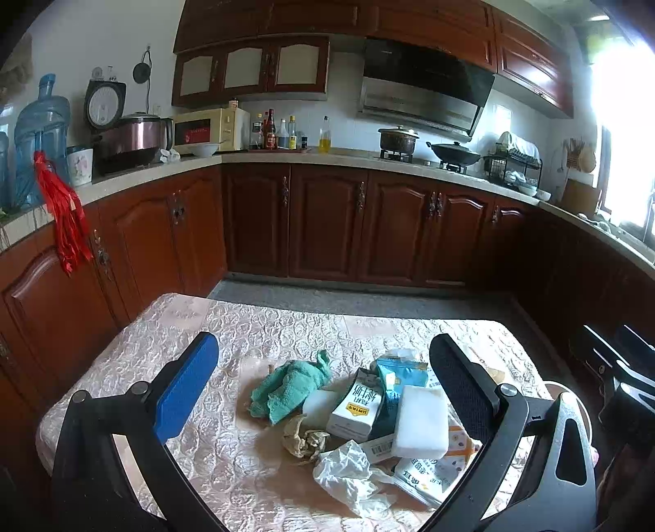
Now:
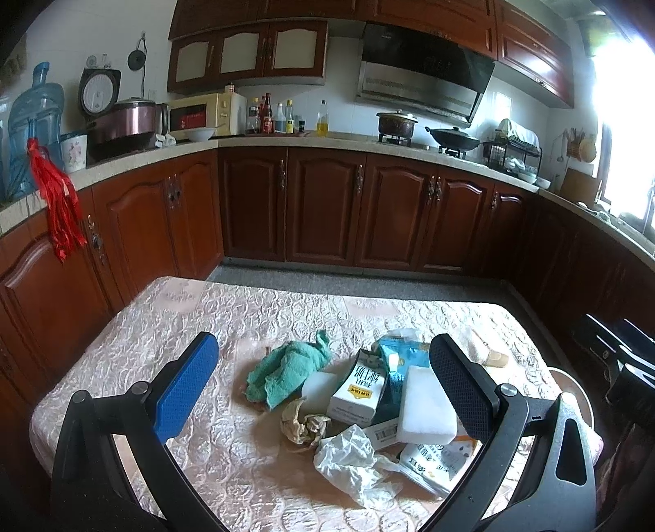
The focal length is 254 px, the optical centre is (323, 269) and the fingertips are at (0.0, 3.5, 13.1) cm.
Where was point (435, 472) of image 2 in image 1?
[428, 484]
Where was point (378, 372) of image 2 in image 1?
[376, 390]
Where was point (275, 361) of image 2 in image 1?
[277, 379]
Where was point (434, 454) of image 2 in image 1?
[428, 467]
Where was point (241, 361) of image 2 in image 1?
[245, 378]
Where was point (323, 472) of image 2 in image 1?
[322, 484]
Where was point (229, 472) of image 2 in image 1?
[233, 482]
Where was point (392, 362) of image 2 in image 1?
[389, 381]
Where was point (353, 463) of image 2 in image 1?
[350, 476]
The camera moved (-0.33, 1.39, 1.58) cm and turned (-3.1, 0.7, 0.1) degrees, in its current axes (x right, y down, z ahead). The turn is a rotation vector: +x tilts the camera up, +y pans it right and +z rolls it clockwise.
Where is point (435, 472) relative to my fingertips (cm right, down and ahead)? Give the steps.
Same point in image 1: (428, 484)
Lens distortion: too large to triangulate
Estimated depth ≈ 18.3 cm
Right of the camera ≈ 11.9 cm
Down from the camera ≈ 21.5 cm
From the fingertips = (right, down, depth) - fingertips = (11.9, 21.5, 18.3) - (0.0, 3.5, 13.1) = (11.9, 18.0, 5.2) cm
Is that point where the fingertips would close? no
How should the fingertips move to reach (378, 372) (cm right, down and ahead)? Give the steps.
Same point in image 1: (376, 390)
Lens distortion: too large to triangulate
Estimated depth ≈ 28.8 cm
Right of the camera ≈ 6.8 cm
Down from the camera ≈ 12.7 cm
From the fingertips = (right, down, depth) - fingertips = (6.8, 12.7, 28.8) - (0.0, 3.5, 13.1) = (6.8, 9.2, 15.7) cm
Is that point where the fingertips would close? no
